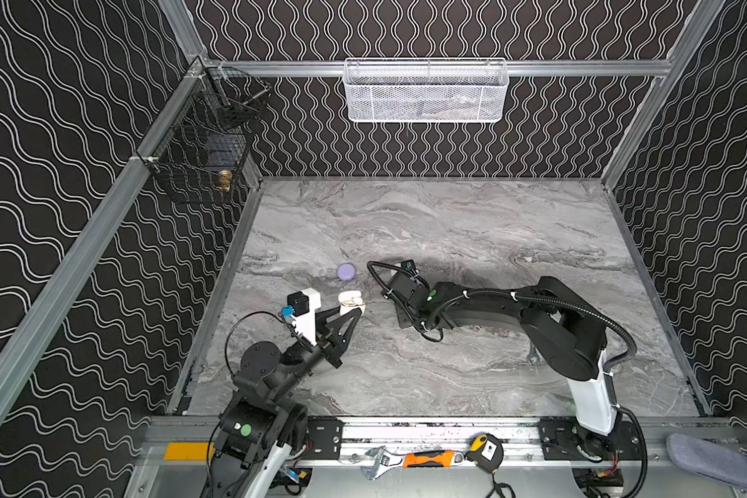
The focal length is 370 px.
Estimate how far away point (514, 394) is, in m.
0.82
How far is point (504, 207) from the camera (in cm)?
116.1
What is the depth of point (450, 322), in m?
0.66
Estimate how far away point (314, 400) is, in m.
0.81
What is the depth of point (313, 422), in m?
0.78
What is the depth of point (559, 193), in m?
1.20
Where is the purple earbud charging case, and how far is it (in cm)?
(346, 272), 100.4 cm
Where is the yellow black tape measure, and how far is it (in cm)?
(485, 451), 72.1 cm
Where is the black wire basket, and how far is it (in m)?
(199, 152), 0.958 m
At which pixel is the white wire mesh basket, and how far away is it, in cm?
(383, 91), 103.8 cm
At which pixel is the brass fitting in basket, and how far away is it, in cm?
(224, 175), 83.2 cm
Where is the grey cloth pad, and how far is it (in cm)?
(715, 462), 71.3 cm
